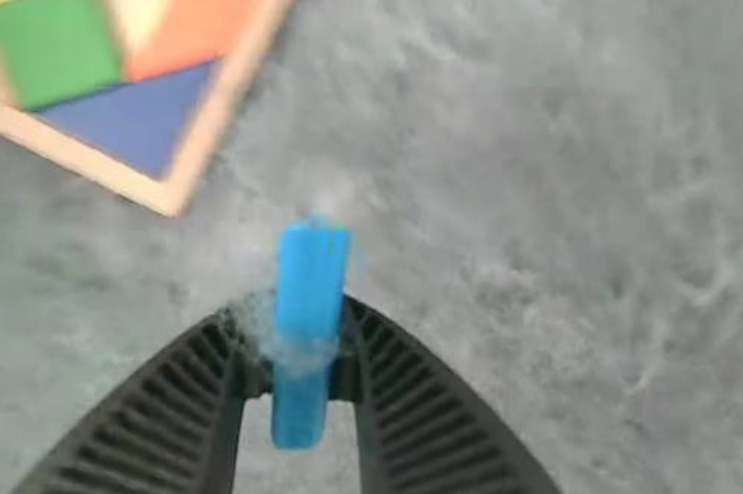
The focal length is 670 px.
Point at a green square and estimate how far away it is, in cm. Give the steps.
Pixel: (53, 35)
Edges: (3, 61), (109, 30)
Size in the image = sqrt((109 - 3)^2 + (61 - 30)^2) = 110 px
True size ≈ 3.6 cm
Distance from the camera = focal length * true size / size in the image = 670 * 3.6 / 110 = 21.9 cm
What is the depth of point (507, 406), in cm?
25.9
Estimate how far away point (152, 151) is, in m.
0.231
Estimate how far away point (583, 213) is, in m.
0.254
